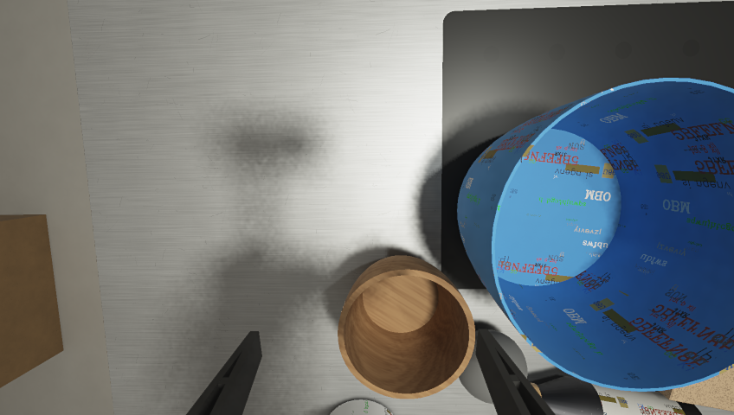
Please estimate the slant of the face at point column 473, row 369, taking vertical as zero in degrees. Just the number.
42
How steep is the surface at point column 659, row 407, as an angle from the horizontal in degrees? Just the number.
62
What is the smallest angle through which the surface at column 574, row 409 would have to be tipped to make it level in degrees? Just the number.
40
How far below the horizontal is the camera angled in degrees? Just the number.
82
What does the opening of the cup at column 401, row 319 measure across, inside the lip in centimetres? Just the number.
8.7
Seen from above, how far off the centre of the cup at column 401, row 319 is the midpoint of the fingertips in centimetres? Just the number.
5.3
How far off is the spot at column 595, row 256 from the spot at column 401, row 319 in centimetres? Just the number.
17.7
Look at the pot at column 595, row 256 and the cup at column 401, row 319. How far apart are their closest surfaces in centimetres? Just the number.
1.6
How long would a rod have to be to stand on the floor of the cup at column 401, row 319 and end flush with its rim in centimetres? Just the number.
7.2
